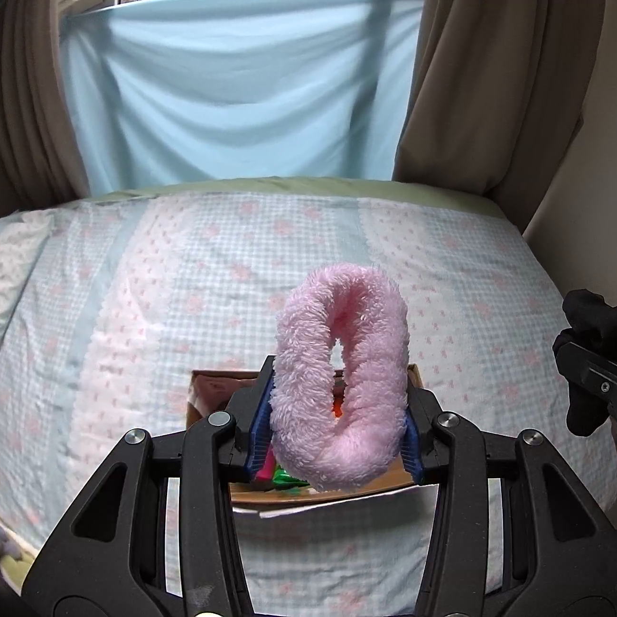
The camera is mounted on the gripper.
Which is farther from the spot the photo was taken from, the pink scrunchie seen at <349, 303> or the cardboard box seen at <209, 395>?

cardboard box

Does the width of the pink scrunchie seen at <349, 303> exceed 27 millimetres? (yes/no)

yes

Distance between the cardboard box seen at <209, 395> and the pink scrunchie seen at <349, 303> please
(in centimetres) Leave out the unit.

37.2

